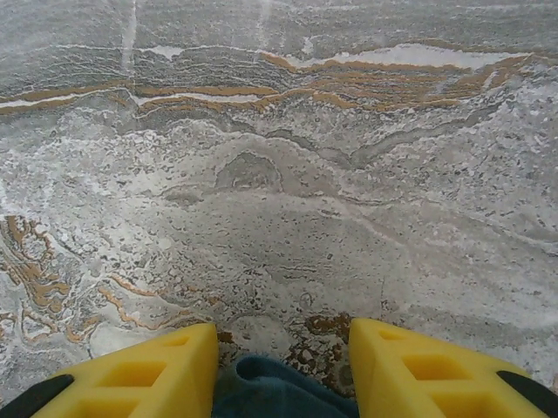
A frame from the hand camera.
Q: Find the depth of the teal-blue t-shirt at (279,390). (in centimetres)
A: 8.9
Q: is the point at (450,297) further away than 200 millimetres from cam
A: no
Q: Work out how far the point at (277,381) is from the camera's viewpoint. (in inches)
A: 3.5
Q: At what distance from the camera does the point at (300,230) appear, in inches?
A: 3.8
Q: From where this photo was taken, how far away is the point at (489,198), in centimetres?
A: 9.8
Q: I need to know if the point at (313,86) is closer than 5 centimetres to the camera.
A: no
